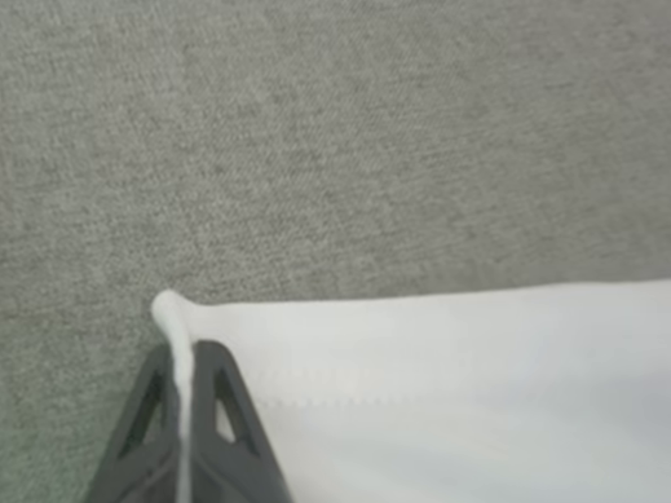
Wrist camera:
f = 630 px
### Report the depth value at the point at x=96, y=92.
Depth: 117 millimeters.

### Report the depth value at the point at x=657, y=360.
Depth: 134 millimeters.

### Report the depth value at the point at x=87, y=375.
Depth: 94 millimeters.

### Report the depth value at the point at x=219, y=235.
Depth: 113 millimeters.

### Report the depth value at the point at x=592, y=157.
Depth: 153 millimeters.

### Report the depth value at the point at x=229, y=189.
Depth: 118 millimeters.

